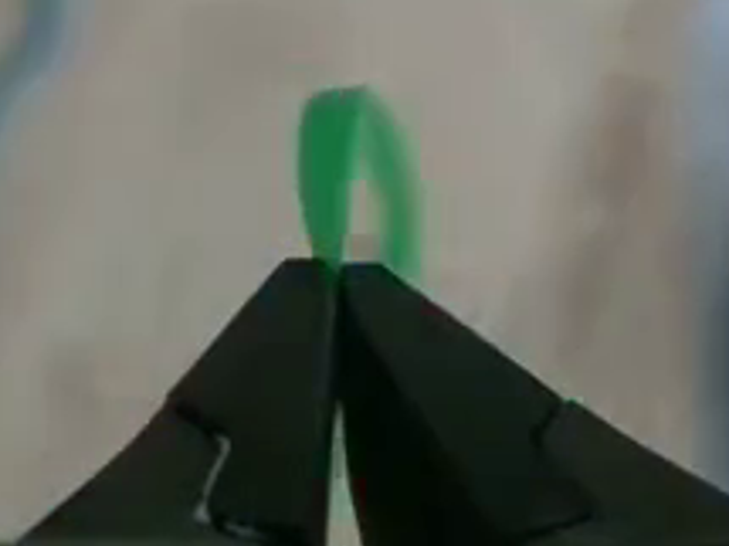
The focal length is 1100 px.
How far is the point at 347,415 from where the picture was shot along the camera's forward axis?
0.323 ft

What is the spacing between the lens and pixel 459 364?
0.085 metres

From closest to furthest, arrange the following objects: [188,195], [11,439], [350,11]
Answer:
1. [11,439]
2. [188,195]
3. [350,11]

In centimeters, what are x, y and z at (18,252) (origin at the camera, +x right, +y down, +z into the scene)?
(-5.8, -0.3, 18.0)

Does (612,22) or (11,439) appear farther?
(612,22)

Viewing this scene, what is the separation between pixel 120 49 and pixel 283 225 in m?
0.044

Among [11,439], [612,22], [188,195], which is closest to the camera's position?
[11,439]

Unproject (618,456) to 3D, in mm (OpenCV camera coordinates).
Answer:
(16, 11, 72)

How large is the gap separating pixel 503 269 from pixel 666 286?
0.042m

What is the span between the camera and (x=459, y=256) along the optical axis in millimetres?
223

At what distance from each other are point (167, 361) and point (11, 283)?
0.030 metres

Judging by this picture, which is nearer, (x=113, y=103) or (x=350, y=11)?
(x=113, y=103)

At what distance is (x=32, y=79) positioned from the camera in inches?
7.27

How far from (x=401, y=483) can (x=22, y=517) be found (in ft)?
0.353

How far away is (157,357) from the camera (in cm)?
19.0

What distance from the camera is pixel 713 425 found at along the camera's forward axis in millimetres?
245

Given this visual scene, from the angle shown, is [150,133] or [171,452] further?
[150,133]

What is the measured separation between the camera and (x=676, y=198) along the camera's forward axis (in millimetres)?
253

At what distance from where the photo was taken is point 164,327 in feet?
0.628

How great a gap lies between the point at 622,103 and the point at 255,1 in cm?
8.9

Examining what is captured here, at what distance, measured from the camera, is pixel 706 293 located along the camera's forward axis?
0.253 metres

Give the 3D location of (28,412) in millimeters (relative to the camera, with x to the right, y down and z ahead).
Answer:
(-55, 22, 178)

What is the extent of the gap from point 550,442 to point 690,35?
0.211m
